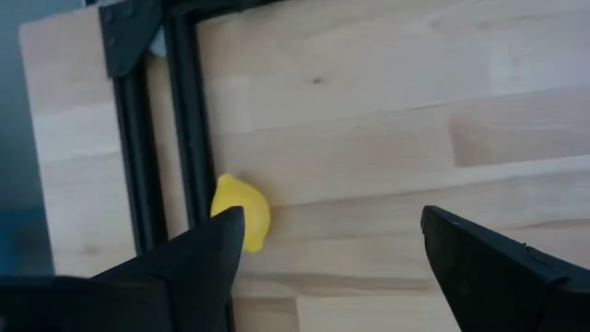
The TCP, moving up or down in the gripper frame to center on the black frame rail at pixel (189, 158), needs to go 2 centimetres down.
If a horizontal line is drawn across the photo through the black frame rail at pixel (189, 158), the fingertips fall below it.
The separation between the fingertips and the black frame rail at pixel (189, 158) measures 17 centimetres.
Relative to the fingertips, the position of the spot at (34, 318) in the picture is lower.
